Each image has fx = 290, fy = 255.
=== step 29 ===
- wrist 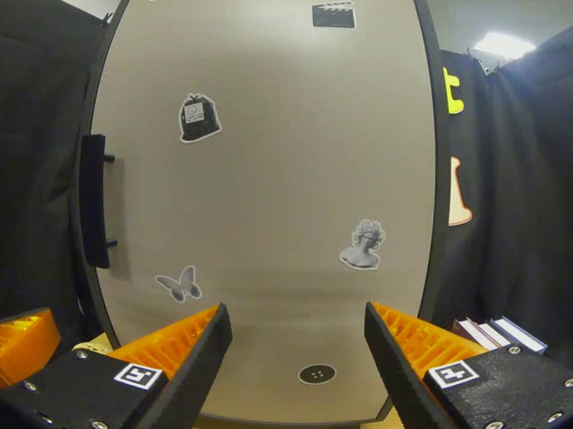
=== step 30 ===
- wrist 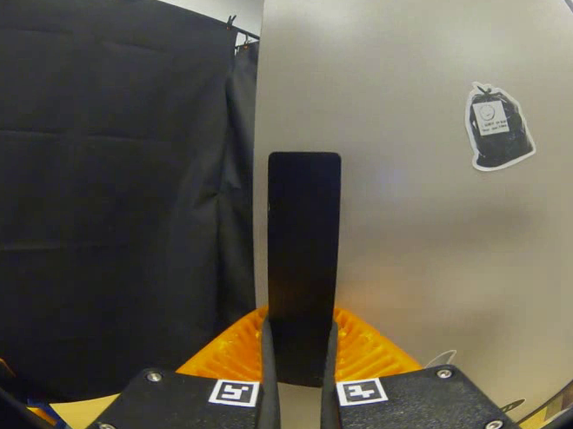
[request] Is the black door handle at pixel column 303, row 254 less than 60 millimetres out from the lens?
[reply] No
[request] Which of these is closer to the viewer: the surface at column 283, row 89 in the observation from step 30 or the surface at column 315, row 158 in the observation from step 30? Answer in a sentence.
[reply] The surface at column 315, row 158 in the observation from step 30 is nearer the lens.
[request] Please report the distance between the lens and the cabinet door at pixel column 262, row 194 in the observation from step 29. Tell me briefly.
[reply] Maybe 240 millimetres.
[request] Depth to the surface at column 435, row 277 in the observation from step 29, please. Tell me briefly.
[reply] Approximately 243 millimetres.
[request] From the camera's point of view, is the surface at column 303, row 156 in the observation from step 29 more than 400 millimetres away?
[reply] No
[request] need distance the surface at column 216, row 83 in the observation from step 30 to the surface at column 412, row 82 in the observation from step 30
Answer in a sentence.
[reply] I get 590 millimetres.
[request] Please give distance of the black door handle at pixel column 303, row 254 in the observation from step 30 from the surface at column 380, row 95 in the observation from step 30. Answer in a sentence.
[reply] That's roughly 104 millimetres.
